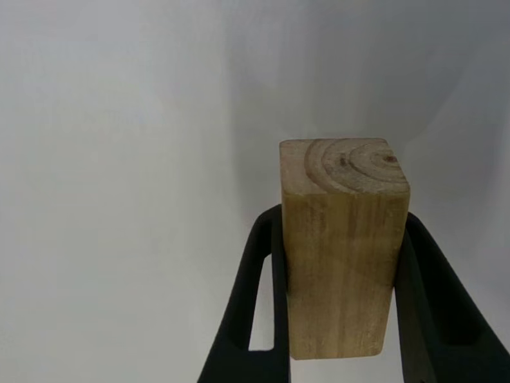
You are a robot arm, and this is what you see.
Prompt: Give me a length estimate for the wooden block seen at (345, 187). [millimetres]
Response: 63 mm

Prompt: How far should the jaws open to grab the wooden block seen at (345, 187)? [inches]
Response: 1.1 in

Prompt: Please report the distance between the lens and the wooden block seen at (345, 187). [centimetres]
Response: 9.5 cm

